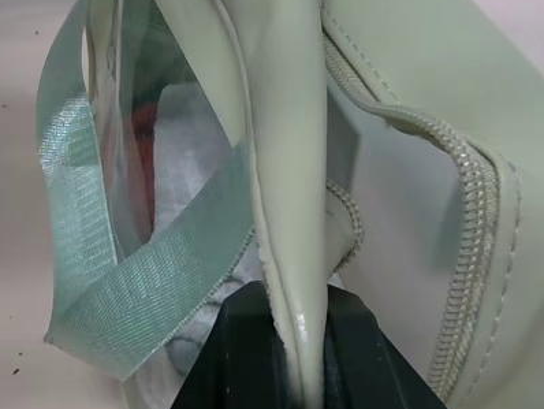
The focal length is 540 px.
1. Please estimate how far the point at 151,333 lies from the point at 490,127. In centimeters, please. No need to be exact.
Close to 8cm.
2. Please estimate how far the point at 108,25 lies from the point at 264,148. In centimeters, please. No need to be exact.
Close to 11cm.
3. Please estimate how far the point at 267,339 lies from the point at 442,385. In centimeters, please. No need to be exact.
Close to 3cm.
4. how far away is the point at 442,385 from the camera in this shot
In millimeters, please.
It's 84mm away.
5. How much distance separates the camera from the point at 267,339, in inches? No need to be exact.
I'd estimate 3in.
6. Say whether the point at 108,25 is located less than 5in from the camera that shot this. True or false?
false
